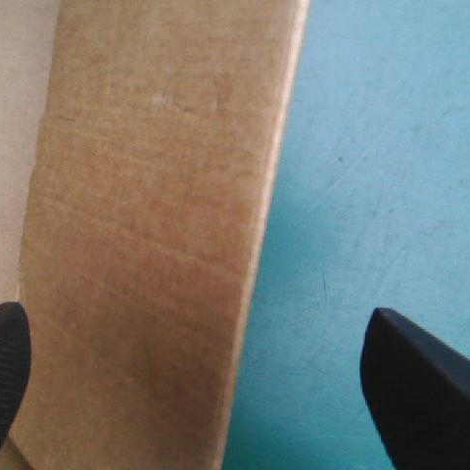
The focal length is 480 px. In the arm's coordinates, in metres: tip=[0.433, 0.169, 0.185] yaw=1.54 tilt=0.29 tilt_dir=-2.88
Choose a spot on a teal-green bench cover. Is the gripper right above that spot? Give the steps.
Teal-green bench cover: at (389, 158)
Going straight down, the gripper lands at: (212, 266)
Error right in the image ≈ 0.073 m
Error up in the image ≈ 0.050 m
Image right, in the arm's axes = (cos(yaw), sin(yaw)) = (cos(1.54), sin(1.54)) = (0.031, 1.000)
Image up, in the arm's axes = (-sin(yaw), cos(yaw)) = (-1.000, 0.031)
Move = error right × image right + error up × image up = 0.073 × (0.031, 1.000) + 0.050 × (-1.000, 0.031) = (-0.048, 0.075) m
New position = tip + move = (0.433, 0.169) + (-0.048, 0.075) = (0.385, 0.244) m
Distance to move = √((-0.048)² + 0.075²) = 0.089 m
Lined up (within 0.02 m)? 0.089 ≥ 0.02, so no
